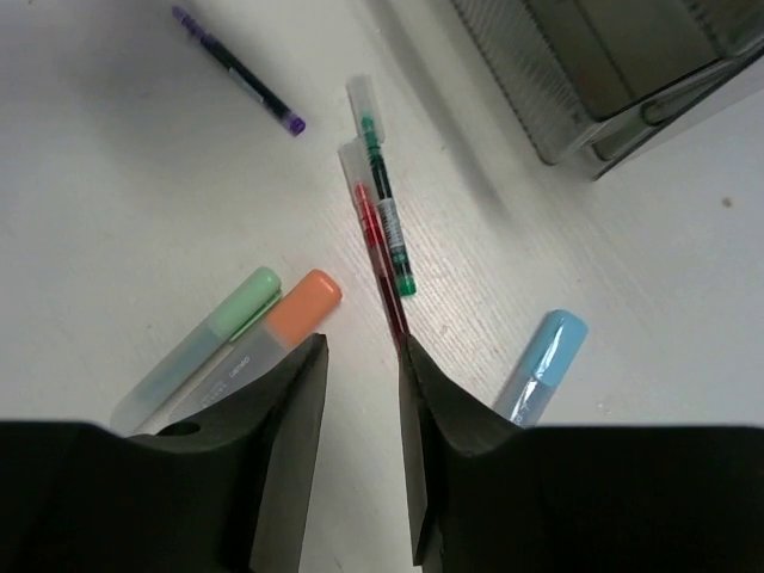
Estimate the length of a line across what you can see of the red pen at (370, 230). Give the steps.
True size ≈ 12.7 cm
Edge pixels: (350, 144), (399, 347)
Size in the image = sqrt((399 - 350)^2 + (347 - 144)^2) = 209 px
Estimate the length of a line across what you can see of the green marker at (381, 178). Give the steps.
True size ≈ 14.2 cm
Edge pixels: (357, 77), (410, 294)
Size in the image = sqrt((410 - 357)^2 + (294 - 77)^2) = 223 px
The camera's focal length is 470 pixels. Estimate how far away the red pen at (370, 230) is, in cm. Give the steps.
Depth = focal length * true size / size in the image = 470 * 12.7 / 209 = 28.6 cm
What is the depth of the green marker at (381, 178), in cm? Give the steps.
Depth = focal length * true size / size in the image = 470 * 14.2 / 223 = 29.9 cm
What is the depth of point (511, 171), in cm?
29.4
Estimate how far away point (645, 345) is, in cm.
28.4
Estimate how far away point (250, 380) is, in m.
0.266
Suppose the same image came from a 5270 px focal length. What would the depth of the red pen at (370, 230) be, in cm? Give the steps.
Depth = focal length * true size / size in the image = 5270 * 12.7 / 209 = 320.2 cm
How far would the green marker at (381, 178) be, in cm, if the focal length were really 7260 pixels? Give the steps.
Depth = focal length * true size / size in the image = 7260 * 14.2 / 223 = 462.3 cm
